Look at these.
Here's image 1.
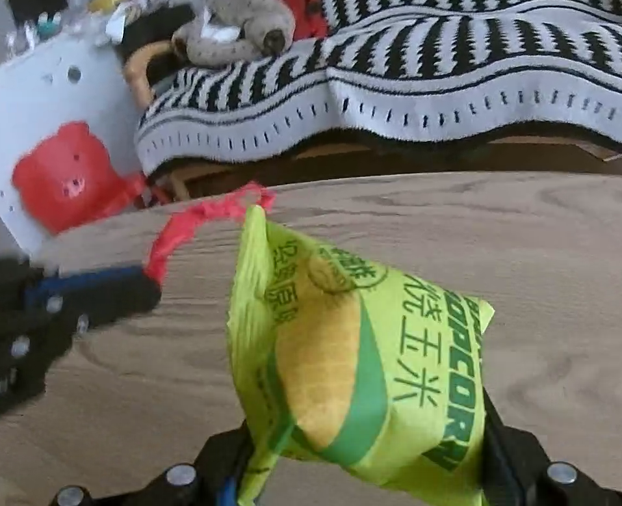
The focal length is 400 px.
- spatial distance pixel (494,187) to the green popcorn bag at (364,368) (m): 0.266
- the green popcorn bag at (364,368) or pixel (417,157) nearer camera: green popcorn bag at (364,368)
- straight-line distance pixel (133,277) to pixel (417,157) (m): 0.692
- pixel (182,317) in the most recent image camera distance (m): 0.288
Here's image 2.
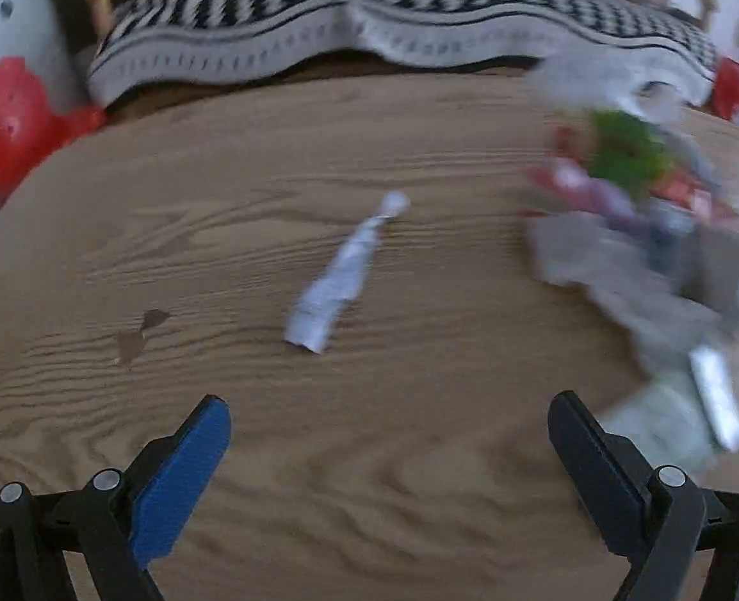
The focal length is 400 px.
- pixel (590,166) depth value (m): 0.237
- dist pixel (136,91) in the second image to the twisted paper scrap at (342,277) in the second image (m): 0.867
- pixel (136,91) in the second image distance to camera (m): 0.704
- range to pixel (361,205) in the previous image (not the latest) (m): 0.326
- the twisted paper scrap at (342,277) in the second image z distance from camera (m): 0.204
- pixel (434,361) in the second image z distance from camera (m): 0.188
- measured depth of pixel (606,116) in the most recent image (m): 0.231
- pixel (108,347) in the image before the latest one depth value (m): 0.293
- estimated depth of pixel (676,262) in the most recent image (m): 0.172
